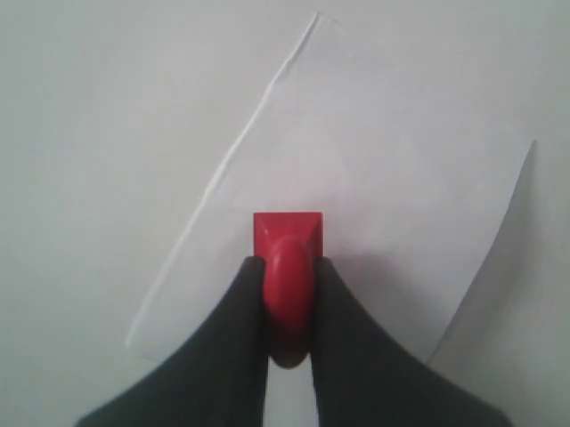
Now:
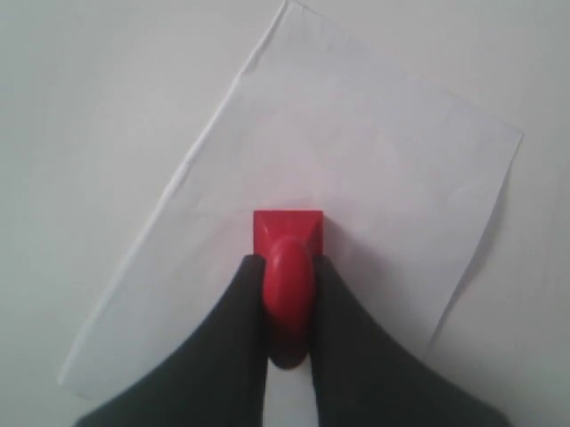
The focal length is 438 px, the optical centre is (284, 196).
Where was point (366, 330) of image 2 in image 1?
on the gripper
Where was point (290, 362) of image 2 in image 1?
on the gripper
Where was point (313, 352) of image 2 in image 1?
on the gripper
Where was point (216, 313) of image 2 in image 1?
on the gripper
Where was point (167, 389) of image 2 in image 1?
on the gripper
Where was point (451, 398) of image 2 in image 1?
on the gripper
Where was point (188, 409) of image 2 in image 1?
on the gripper
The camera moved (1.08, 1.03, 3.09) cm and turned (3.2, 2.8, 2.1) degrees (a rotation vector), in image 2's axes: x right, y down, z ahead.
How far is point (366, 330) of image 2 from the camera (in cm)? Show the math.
In image 1: it moves with the camera, so can't triangulate
Estimated depth ≈ 8.3 cm
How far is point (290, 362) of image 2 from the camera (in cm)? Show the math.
In image 1: it moves with the camera, so can't triangulate
Estimated depth ≈ 10.4 cm
